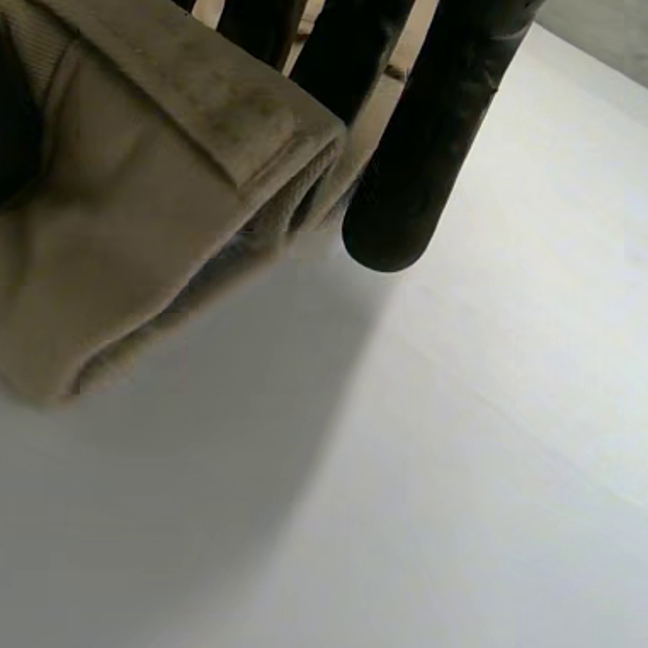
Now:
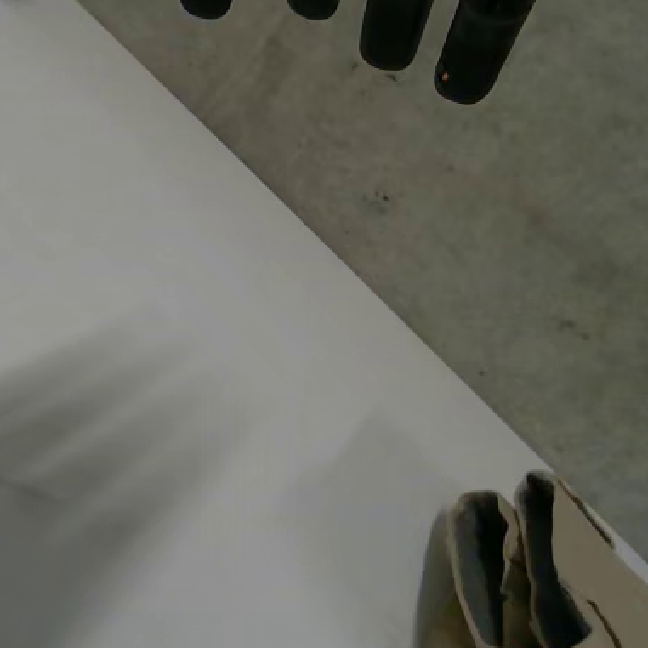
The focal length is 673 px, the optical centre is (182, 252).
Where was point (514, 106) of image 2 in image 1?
out of view
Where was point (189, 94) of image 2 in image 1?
out of view
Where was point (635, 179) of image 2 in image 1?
out of view
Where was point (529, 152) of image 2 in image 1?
out of view
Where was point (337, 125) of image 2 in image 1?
out of view
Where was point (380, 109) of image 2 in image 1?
out of view
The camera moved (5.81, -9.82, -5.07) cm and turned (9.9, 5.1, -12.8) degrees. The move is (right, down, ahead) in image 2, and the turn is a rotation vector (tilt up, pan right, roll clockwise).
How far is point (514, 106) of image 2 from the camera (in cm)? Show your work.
In image 1: out of view, so can't triangulate
Estimated depth ≈ 60.2 cm
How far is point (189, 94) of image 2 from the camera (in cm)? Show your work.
In image 1: out of view, so can't triangulate
Estimated depth ≈ 75.8 cm
